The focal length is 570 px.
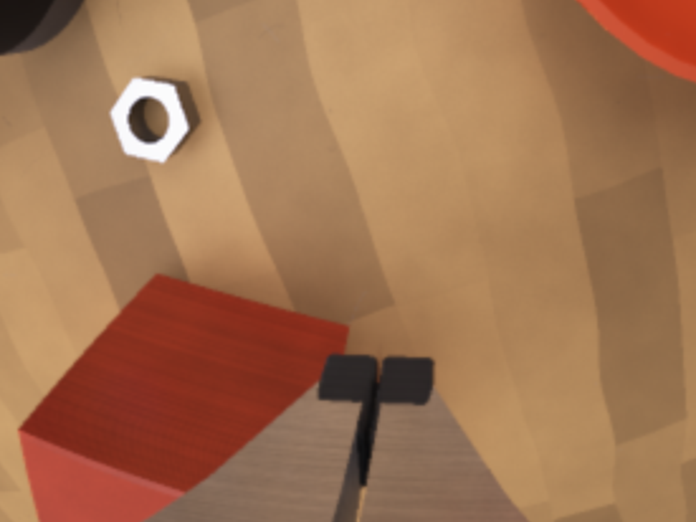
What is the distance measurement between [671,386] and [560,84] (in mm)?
105

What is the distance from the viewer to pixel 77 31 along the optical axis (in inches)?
5.42

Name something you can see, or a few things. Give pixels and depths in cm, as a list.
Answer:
- block [163,406]: 11.4 cm
- nut [137,125]: 14.1 cm

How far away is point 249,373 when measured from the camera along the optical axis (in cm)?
13.1

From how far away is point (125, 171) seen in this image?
5.98 inches

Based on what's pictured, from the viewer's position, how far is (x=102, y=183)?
15.4 centimetres

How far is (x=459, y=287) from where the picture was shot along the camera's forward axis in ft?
0.506

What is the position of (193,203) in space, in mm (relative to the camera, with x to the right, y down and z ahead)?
(-43, -15, 153)

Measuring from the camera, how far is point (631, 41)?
9.1 cm

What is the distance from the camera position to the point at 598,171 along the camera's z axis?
5.38 inches

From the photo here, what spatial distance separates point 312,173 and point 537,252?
0.064 m

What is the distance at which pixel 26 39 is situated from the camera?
0.125m

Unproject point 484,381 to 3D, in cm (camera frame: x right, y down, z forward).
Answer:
(4.1, 3.7, 16.6)
